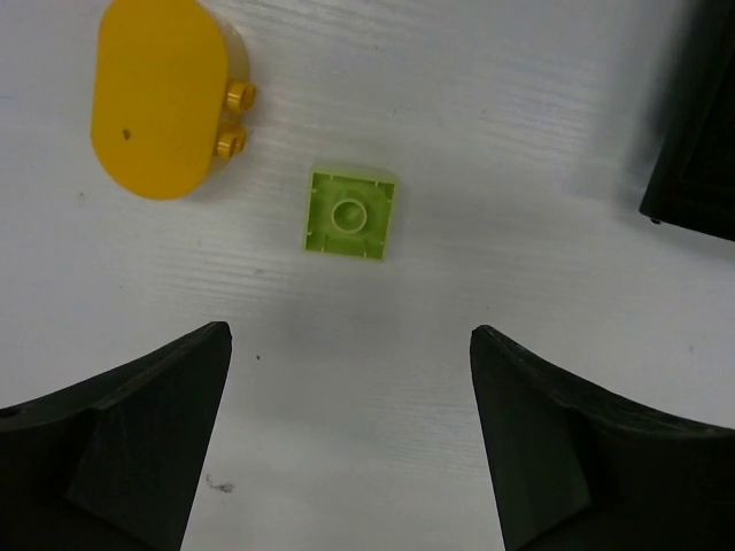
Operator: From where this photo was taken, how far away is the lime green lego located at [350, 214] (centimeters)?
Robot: 16.6 cm
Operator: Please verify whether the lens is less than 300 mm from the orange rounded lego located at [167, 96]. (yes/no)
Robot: yes
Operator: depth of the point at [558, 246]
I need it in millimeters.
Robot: 194 mm
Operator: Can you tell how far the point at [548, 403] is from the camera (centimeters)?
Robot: 8.6 cm
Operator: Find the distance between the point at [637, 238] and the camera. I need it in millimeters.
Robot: 194 mm
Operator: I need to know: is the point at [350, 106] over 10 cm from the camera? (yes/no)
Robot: yes
